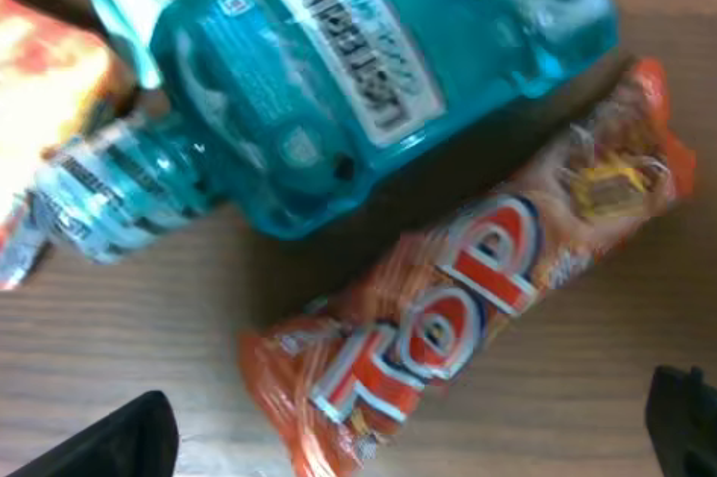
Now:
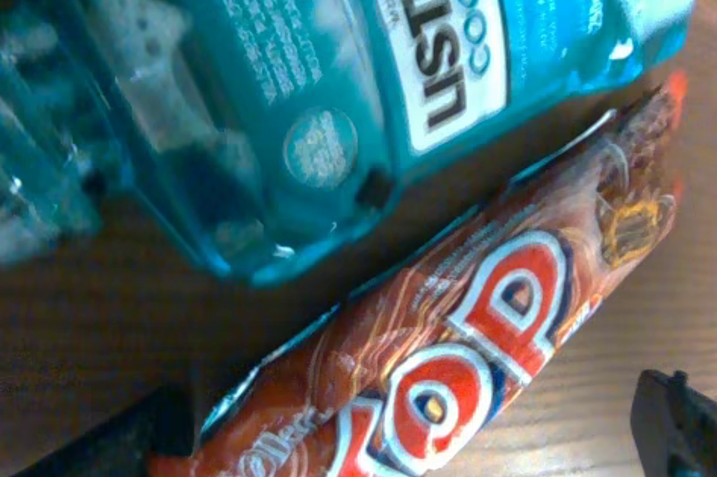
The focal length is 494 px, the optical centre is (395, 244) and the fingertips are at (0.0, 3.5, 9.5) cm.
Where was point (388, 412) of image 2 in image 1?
[402, 335]
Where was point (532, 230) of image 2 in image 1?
[501, 197]
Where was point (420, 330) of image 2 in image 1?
[417, 275]
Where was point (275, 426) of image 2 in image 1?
[308, 327]
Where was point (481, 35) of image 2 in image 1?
[409, 71]
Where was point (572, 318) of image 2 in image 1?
[548, 261]
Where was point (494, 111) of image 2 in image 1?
[437, 115]
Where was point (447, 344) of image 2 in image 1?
[443, 286]
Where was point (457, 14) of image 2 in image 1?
[385, 62]
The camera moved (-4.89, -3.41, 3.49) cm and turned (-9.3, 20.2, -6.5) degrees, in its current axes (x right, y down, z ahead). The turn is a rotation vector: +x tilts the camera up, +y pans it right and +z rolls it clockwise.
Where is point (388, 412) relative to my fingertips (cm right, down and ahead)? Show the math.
Same point in image 1: (402, 335)
Lens distortion: small
Corrected for the turn = (402, 335) rotated by (9.3, -20.2, 6.5) degrees = (216, 246)
Disparity in x = 216 - 388 = -172 px
Pixels from centre = 216 - 395 = -179 px
Depth = (focal length × move right - pixels from centre × move ahead) / disparity = (494 × (-4.89) - (-179) × 3.49) / (-172) = (-2415.66 - (-624.71)) / (-172) = -1790.95 / (-172) = 10.4 cm
Right of the camera = (x - centre x) × depth / focal length = (388 - 395) × 10.4 / 494 = -0.1 cm
Down from the camera = (y - centre y) × depth / focal length = (412 - 244) × 10.4 / 494 = 3.5 cm
Offset = (right, down, depth) - fingertips = (-0.1, 3.5, 10.4) - (0.0, 3.5, 9.5) = (-0.1, 0.0, 0.9) cm
Would the fingertips close on that exact spot? maybe
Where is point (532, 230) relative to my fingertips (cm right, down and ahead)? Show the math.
Same point in image 1: (501, 197)
Lens distortion: small
Corrected for the turn = (501, 197) rotated by (9.3, -20.2, 6.5) degrees = (335, 117)
Disparity in x = 335 - 532 = -197 px
Pixels from centre = 335 - 395 = -60 px
Depth = (focal length × move right - pixels from centre × move ahead) / disparity = (494 × (-4.89) - (-60) × 3.49) / (-197) = (-2415.66 - (-209.4)) / (-197) = -2206.26 / (-197) = 11.2 cm
Right of the camera = (x - centre x) × depth / focal length = (532 - 395) × 11.2 / 494 = 3.1 cm
Down from the camera = (y - centre y) × depth / focal length = (230 - 244) × 11.2 / 494 = -0.3 cm
Offset = (right, down, depth) - fingertips = (3.1, -0.3, 11.2) - (0.0, 3.5, 9.5) = (3.1, -3.8, 1.7) cm
Would the fingertips close on that exact spot? no
